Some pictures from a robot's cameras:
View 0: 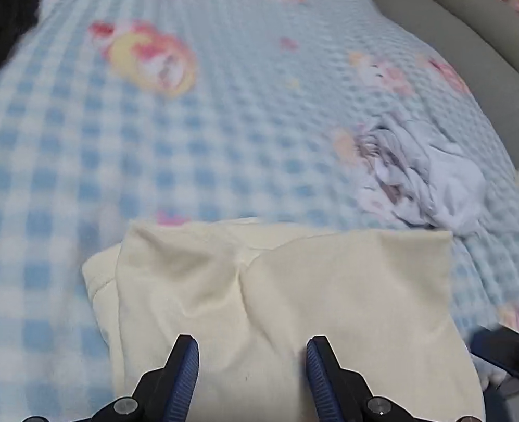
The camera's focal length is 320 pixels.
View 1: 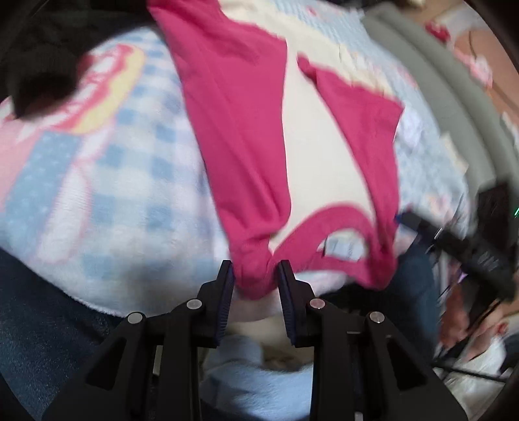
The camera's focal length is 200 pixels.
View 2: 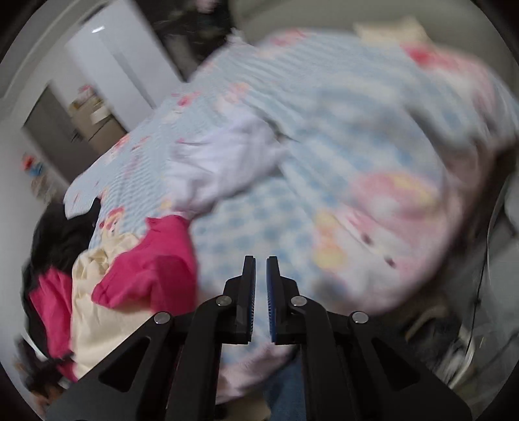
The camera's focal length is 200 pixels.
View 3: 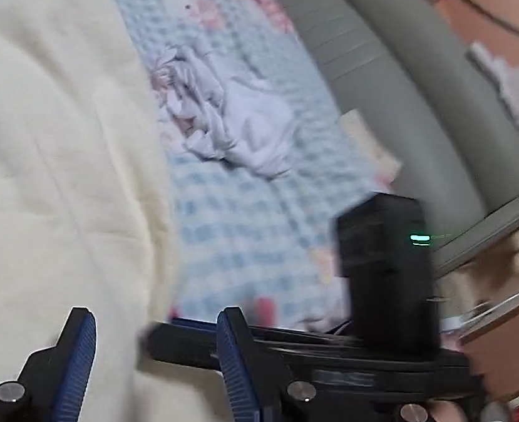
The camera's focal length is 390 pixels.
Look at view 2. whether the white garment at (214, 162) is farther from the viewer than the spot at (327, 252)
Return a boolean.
true

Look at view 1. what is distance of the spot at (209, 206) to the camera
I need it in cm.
approx. 12.4 cm

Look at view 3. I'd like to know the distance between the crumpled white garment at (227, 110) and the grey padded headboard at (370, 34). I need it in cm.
approx. 75.2 cm

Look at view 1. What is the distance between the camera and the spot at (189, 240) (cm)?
approx. 10.8 cm

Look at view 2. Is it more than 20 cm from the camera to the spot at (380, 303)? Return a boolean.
false

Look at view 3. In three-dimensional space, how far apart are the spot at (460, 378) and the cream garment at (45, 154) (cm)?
approx. 24.6 cm

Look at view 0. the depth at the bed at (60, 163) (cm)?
approx. 16.0 cm

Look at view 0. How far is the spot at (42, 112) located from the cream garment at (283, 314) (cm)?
approx. 19.2 cm

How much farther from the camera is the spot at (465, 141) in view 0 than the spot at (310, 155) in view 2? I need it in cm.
37.2 cm

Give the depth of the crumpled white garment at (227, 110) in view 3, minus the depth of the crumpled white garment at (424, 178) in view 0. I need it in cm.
7.7 cm

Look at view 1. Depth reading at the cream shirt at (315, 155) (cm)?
approx. 18.3 cm

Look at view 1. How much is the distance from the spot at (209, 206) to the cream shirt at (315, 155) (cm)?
approx. 11.7 cm

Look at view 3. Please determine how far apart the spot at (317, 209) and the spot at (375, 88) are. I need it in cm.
approx. 53.2 cm

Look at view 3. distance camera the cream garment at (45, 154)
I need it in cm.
approx. 16.7 cm

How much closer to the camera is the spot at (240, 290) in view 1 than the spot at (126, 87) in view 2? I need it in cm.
120.5 cm

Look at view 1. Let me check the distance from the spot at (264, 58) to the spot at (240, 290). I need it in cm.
approx. 24.2 cm

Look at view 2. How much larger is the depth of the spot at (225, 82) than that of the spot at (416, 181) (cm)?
approx. 46.7 cm

